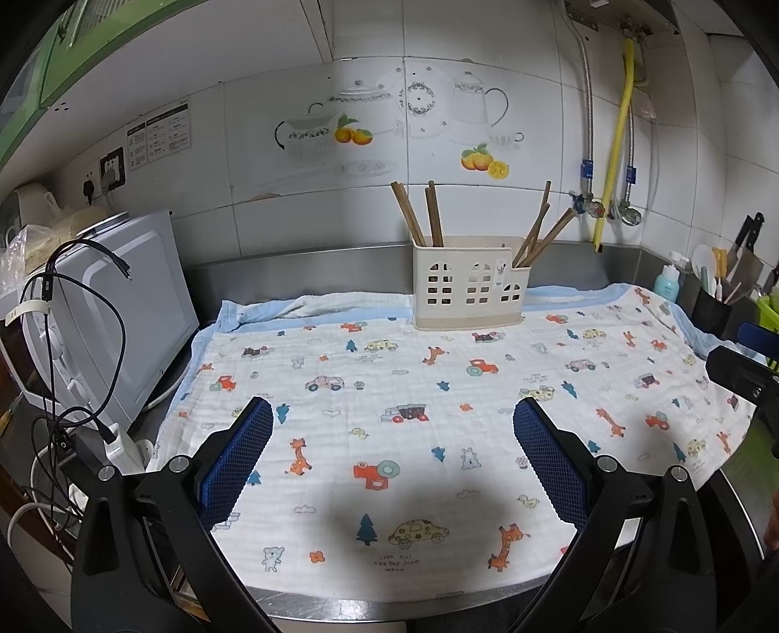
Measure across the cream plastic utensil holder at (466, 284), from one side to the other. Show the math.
Actual span: about 15.5 cm
Edge pixels: (472, 236), (472, 328)
Apparent span = 328 - 236 = 92 px
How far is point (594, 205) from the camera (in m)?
0.48
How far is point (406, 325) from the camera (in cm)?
50.7
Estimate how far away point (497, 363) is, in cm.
41.0
